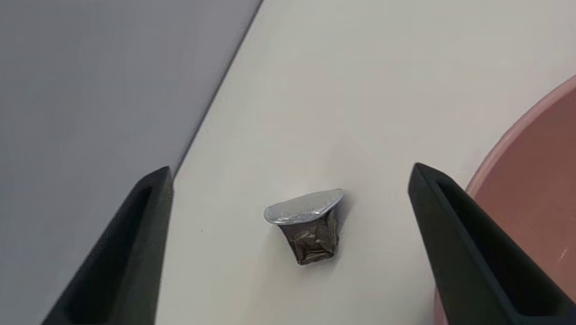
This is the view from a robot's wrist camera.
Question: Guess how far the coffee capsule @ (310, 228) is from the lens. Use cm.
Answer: Somewhere near 19 cm.

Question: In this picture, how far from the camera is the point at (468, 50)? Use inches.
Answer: About 8 in from the camera.

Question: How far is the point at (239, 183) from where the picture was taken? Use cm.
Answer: Around 24 cm.

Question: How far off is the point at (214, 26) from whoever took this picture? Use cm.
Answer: Approximately 23 cm.

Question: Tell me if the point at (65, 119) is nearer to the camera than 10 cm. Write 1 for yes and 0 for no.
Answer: 0

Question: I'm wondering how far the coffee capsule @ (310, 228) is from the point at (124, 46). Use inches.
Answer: Roughly 4 in in a straight line.

